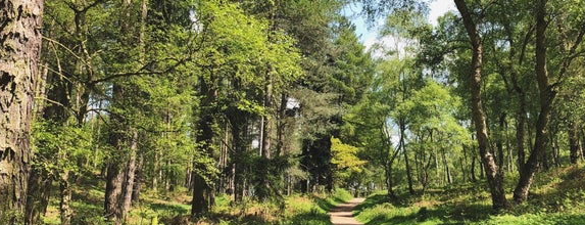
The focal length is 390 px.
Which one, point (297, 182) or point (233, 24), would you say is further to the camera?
point (297, 182)

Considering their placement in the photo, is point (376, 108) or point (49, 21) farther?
point (376, 108)

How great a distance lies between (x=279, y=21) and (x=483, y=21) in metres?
9.56

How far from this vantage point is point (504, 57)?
1972 centimetres

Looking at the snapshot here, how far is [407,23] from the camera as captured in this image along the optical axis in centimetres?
1652

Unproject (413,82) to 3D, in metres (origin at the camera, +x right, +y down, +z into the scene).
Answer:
(8.27, -2.05, 26.50)

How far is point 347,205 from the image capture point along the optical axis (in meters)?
39.2

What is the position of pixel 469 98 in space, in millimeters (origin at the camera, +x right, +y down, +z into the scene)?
(11706, -913, 25739)

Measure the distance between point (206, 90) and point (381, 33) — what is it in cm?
1952

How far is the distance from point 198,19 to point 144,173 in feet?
37.3

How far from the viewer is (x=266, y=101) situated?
65.1ft

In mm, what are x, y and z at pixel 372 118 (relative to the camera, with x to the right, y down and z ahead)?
(5791, 408, 28333)

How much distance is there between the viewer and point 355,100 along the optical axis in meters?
38.3

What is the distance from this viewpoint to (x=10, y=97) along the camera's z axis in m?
4.35

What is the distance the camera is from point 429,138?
29759 mm

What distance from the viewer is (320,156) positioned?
3852cm

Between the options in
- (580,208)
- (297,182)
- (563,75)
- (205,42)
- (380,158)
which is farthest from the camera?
(297,182)

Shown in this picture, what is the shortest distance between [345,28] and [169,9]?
22.0m

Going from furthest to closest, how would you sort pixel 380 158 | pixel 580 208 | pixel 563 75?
pixel 380 158 → pixel 563 75 → pixel 580 208

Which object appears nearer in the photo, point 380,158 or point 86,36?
point 86,36

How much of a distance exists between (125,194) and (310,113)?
15196 mm

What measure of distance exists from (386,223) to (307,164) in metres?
18.9

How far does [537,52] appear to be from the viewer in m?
13.2
